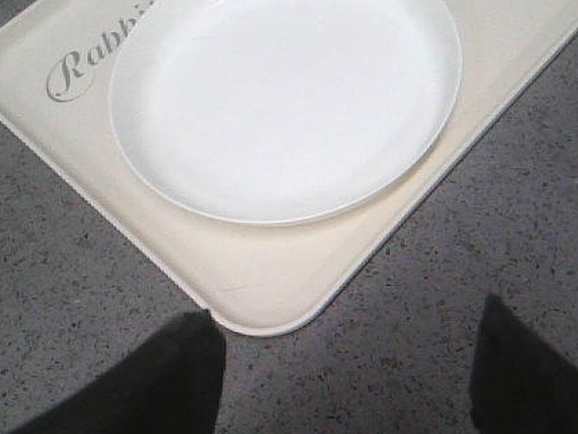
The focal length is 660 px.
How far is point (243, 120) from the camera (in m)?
0.35
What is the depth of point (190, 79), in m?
0.37
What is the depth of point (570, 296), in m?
0.29
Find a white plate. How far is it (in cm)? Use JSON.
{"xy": [288, 81], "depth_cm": 36.1}
